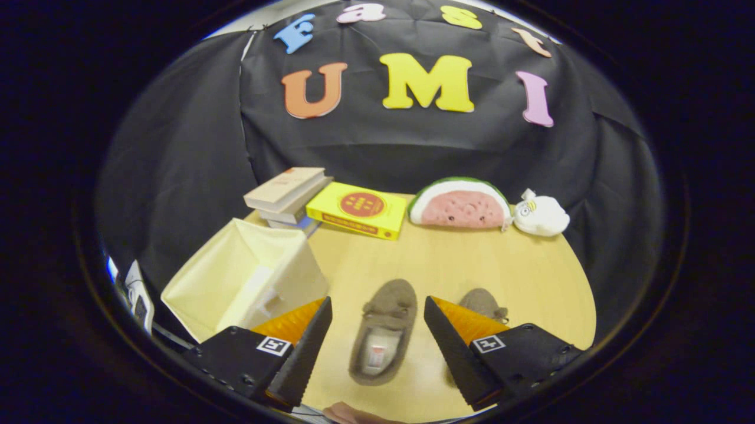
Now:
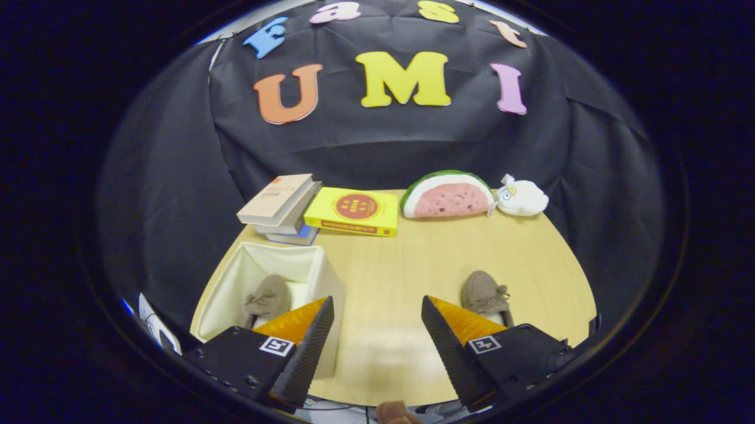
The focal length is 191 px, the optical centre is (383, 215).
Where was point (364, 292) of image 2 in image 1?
[347, 293]
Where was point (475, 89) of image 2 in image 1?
[499, 97]
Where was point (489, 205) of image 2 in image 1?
[504, 219]
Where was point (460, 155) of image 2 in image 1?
[481, 166]
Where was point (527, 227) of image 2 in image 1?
[543, 248]
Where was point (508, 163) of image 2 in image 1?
[531, 179]
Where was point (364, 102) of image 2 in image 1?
[386, 103]
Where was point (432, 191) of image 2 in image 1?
[442, 197]
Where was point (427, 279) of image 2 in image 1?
[422, 289]
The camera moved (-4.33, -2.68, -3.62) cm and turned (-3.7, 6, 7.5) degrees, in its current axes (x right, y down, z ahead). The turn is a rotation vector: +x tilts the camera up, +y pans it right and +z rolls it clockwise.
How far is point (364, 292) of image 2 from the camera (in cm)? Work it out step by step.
Match in image 1: (347, 293)
Lens distortion: too large to triangulate
Estimated depth ≈ 36.8 cm
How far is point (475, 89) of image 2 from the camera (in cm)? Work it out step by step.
Match in image 1: (499, 97)
Lens distortion: too large to triangulate
Estimated depth ≈ 52.9 cm
